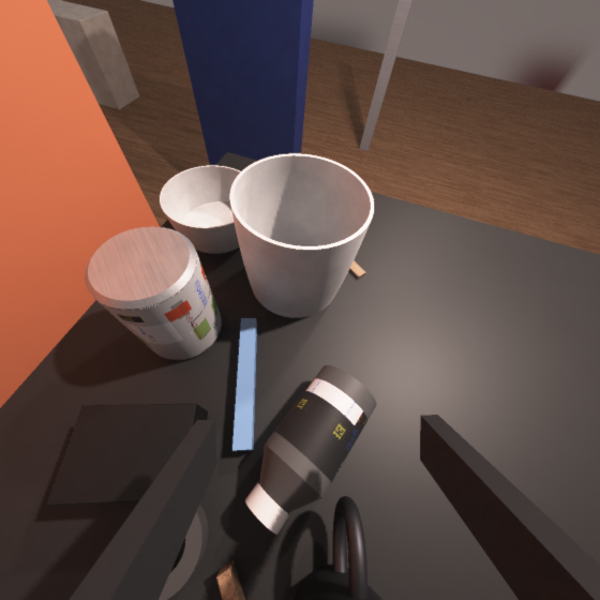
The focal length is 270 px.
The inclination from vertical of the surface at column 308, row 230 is 5°.
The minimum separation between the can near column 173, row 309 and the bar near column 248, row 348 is 2.2 cm.
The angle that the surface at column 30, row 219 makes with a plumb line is 0°.
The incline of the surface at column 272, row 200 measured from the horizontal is 88°.
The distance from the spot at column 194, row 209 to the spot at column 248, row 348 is 22.9 cm.
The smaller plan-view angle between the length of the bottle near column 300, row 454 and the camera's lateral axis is 52°.
